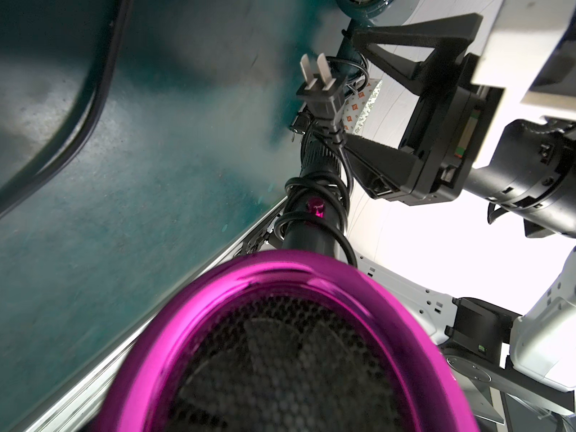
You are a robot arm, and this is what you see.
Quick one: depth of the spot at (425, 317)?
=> About 391 mm.
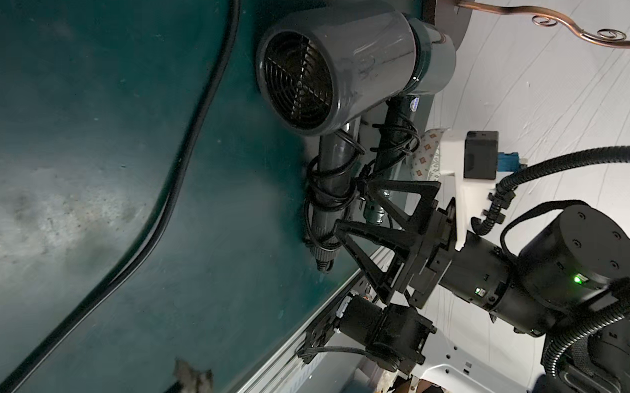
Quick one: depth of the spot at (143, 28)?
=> About 174 mm.
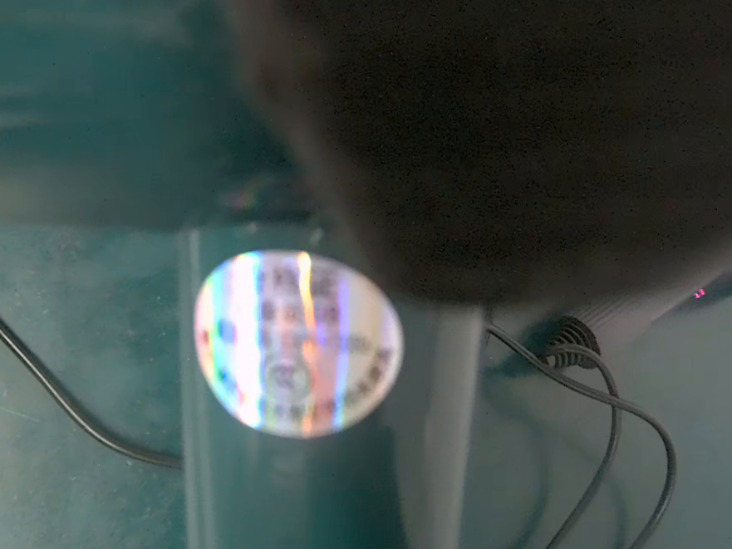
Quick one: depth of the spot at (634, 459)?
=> About 374 mm.
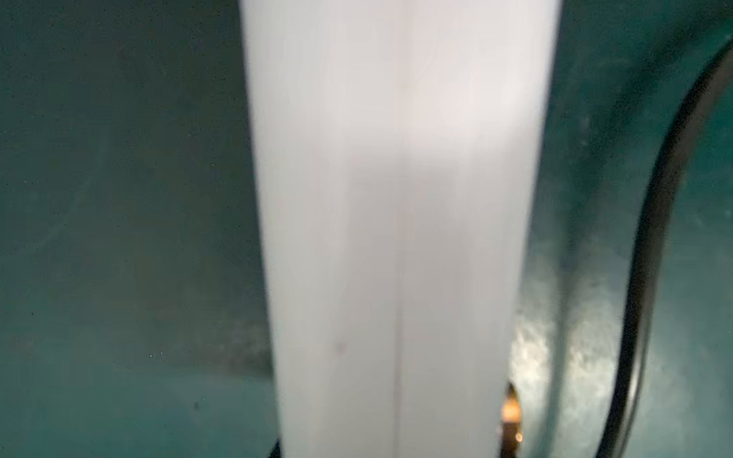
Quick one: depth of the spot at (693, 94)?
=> About 88 mm.
